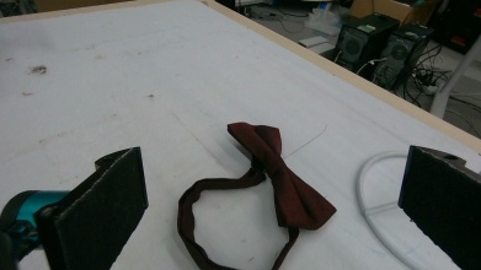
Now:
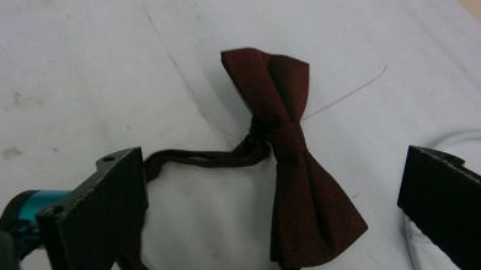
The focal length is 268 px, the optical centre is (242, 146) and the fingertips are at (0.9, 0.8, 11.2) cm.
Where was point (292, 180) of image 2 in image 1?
[281, 184]
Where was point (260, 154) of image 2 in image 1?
[259, 176]
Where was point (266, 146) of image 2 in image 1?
[262, 174]
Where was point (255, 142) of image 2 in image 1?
[255, 169]
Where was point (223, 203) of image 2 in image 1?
[242, 210]
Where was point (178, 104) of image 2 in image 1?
[203, 160]
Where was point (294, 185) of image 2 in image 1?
[283, 186]
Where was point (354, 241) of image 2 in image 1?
[329, 217]
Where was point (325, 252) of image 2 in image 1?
[311, 222]
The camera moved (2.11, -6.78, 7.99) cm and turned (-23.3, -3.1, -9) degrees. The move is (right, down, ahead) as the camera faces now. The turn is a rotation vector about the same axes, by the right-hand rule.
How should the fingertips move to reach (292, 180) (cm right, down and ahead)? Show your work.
Match in image 1: (281, 184)
Lens distortion: small
Corrected for the turn = (281, 184) rotated by (23.3, 3.1, 9) degrees = (299, 80)
Shift in y = 80 - 180 = -100 px
Pixels from centre = 80 - 146 = -66 px
Depth = (focal length * move down - pixels from centre * move ahead) / shift = (268 * (-6.78) - (-66) * 7.99) / (-100) = (-1817.04 - (-527.34)) / (-100) = -1289.7 / (-100) = 12.9 cm
Right of the camera = (x - centre x) * depth / focal length = (292 - 242) * 12.9 / 268 = 2.4 cm
Down from the camera = (y - centre y) * depth / focal length = (180 - 146) * 12.9 / 268 = 1.6 cm
Offset = (right, down, depth) - fingertips = (2.4, 1.6, 12.9) - (0.9, 0.8, 11.2) = (1.5, 0.8, 1.7) cm
Between the fingers? maybe
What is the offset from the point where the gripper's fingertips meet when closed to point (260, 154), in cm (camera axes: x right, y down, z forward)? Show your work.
Match in image 1: (259, 176)
Lens distortion: small
Corrected for the turn = (259, 176) rotated by (23.3, 3.1, 9) degrees = (278, 69)
Shift in y = 69 - 154 = -85 px
Pixels from centre = 69 - 146 = -77 px
Depth = (focal length * move down - pixels from centre * move ahead) / shift = (268 * (-6.78) - (-77) * 7.99) / (-85) = (-1817.04 - (-615.23)) / (-85) = -1201.81 / (-85) = 14.1 cm
Right of the camera = (x - centre x) * depth / focal length = (260 - 242) * 14.1 / 268 = 0.9 cm
Down from the camera = (y - centre y) * depth / focal length = (154 - 146) * 14.1 / 268 = 0.4 cm
Offset = (right, down, depth) - fingertips = (0.9, 0.4, 14.1) - (0.9, 0.8, 11.2) = (0.0, -0.4, 2.9) cm
Between the fingers? no
